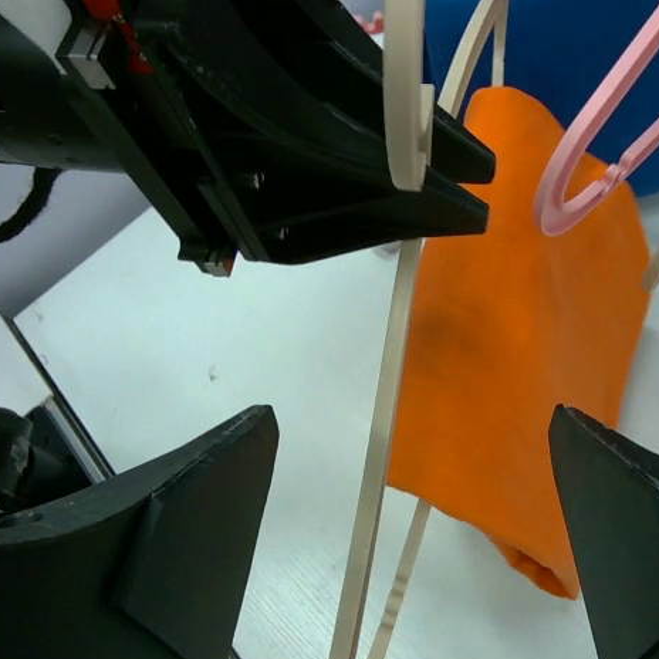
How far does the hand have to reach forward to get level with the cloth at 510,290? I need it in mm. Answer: 115 mm
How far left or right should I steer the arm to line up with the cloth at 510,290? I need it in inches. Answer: right by 1.9 in
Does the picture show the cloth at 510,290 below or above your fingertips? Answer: above
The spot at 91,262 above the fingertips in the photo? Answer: yes
